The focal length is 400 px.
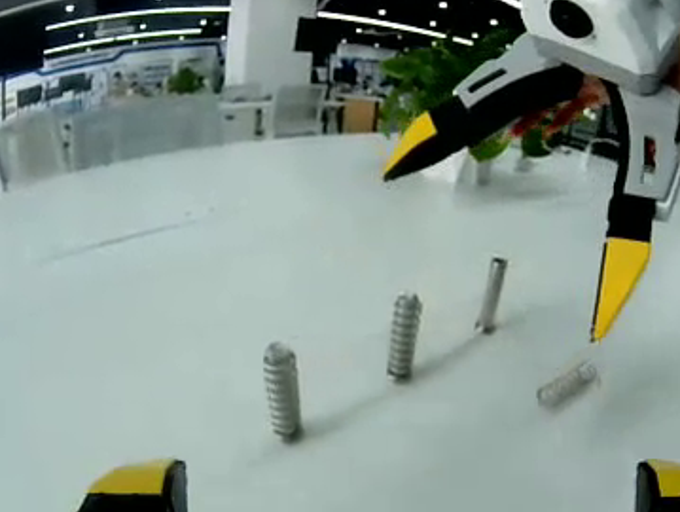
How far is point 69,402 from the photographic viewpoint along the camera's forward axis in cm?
20.6

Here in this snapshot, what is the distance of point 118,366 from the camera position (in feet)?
0.793

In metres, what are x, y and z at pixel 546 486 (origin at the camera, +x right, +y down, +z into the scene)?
(0.101, 0.116, 0.158)

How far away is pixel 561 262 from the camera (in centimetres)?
41.0

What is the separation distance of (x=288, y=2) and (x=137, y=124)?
4.377m

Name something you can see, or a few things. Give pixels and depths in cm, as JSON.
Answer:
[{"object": "bare pin", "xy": [493, 294], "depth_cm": 27.2}]

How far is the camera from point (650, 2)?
0.363ft

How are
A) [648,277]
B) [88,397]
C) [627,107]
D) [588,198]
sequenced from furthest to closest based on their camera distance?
[588,198]
[648,277]
[88,397]
[627,107]

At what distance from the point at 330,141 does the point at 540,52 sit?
98.4 centimetres

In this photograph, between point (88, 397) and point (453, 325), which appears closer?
point (88, 397)

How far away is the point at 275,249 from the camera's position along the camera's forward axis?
41.9 cm

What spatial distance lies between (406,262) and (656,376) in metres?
0.256

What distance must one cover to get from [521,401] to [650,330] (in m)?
0.185

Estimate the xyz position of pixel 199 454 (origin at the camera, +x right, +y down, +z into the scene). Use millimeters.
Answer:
(-77, 100, 183)

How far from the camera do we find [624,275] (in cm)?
14.1

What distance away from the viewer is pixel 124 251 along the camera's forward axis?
0.415 metres

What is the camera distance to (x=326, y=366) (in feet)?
0.823
